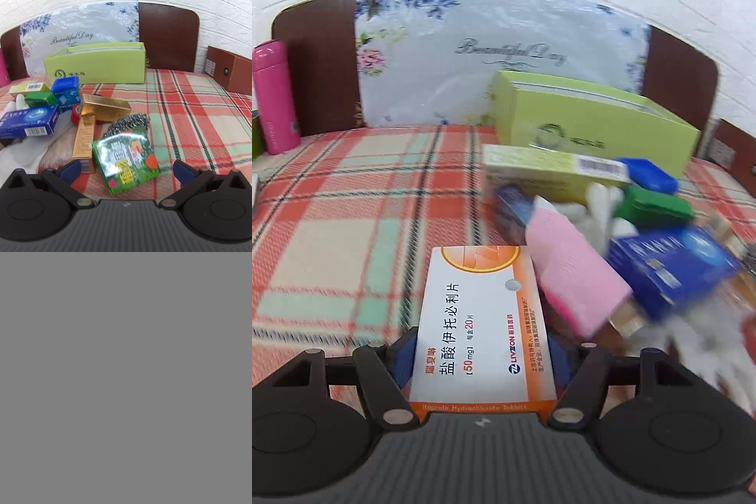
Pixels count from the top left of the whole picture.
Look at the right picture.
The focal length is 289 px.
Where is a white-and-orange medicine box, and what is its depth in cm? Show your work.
Location: (483, 329)
Edges: (417, 333), (544, 328)
Apparent size = √((544 − 417)² + (333 − 328)²) = 127 px
Actual size ≈ 6.0 cm
Distance = focal length × actual size ÷ apparent size = 289 × 6.0 ÷ 127 = 13.7 cm
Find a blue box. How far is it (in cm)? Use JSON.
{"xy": [676, 268], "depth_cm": 14.3}
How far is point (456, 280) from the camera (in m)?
0.154
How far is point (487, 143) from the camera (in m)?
0.361
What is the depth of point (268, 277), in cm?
17.7
